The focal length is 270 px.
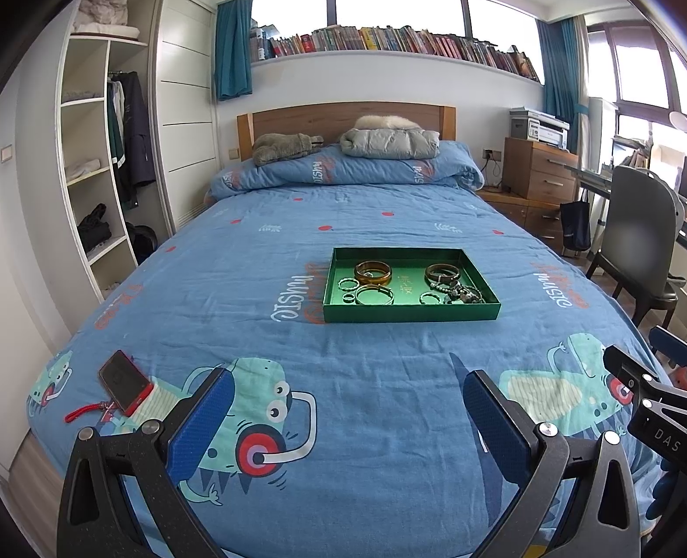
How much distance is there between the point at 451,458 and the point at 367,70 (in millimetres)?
2072

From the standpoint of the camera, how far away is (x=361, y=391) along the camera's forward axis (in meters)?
0.32

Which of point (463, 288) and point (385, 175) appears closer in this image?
point (463, 288)

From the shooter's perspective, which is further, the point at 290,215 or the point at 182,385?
the point at 290,215

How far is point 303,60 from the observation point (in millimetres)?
1437

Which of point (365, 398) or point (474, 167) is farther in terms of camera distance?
point (474, 167)

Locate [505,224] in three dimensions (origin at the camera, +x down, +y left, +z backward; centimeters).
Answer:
(-21.3, -61.0, -87.5)

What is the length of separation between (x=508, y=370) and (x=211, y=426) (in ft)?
1.24

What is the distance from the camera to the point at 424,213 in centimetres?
94.3

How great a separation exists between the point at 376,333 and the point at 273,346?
0.520ft

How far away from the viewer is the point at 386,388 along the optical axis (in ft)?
1.04

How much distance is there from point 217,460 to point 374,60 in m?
2.15

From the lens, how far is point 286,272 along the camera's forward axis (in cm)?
57.6

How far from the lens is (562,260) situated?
610 mm

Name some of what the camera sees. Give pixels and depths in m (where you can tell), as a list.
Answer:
- shallow rectangular green tray (409,311): 0.408 m
- folded grey padded jacket (389,143): 1.297 m
- blue quilted bedspread (387,474): 0.223 m
- dark brown bangle (442,273)
- red-cased phone (125,382): 0.316 m
- wooden headboard (299,120): 1.637 m

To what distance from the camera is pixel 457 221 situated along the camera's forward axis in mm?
871

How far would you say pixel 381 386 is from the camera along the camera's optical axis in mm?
320

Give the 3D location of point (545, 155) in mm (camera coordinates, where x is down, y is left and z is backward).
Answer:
(-862, -1360, -1302)
